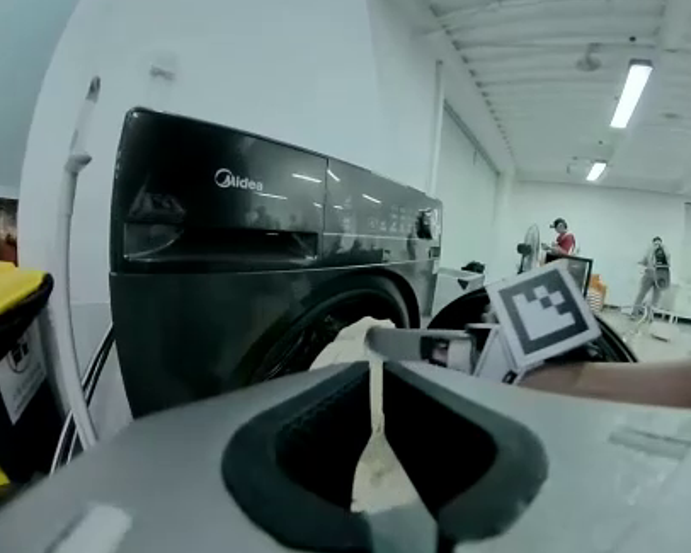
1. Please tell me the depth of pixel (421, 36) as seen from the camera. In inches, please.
57.2
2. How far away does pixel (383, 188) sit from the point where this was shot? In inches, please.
14.3
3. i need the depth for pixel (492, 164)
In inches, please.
154.4
